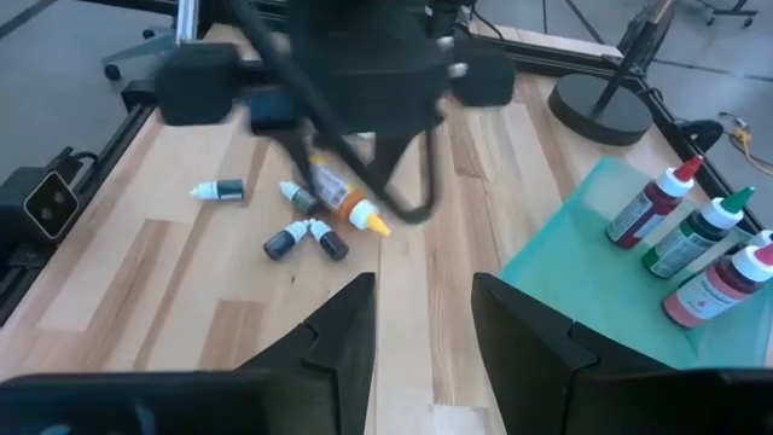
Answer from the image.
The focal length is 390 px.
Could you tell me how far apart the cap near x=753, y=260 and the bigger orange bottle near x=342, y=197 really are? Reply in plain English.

Looks like 35.0 centimeters.

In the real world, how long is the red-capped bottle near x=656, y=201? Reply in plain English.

Estimated 11.7 centimeters.

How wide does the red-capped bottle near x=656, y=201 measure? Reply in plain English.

Close to 3.4 centimeters.

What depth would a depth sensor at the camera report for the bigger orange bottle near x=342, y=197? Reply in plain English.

Roughly 37.7 centimeters from the viewpoint.

